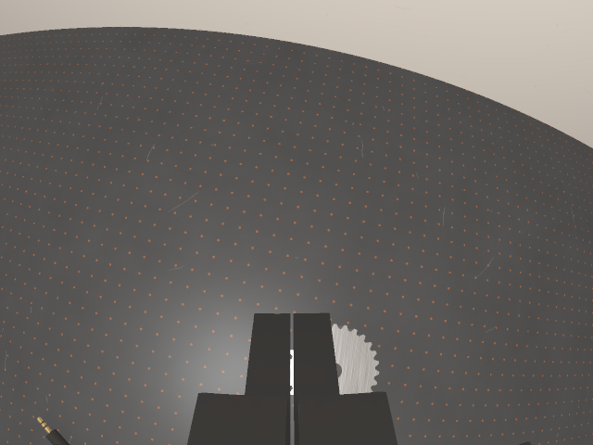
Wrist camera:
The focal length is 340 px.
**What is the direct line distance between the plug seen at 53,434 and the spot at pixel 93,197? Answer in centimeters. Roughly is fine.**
17 cm.

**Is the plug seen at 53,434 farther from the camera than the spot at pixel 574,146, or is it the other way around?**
The spot at pixel 574,146.

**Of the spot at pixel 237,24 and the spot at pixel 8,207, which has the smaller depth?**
The spot at pixel 8,207.

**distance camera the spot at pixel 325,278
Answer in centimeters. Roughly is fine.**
21 cm.

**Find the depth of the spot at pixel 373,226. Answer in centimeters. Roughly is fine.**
22 cm.

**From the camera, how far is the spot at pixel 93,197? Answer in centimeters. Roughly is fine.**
21 cm.

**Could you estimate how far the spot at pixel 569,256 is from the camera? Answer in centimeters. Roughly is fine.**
23 cm.

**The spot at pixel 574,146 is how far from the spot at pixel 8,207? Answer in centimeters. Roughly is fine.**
55 cm.

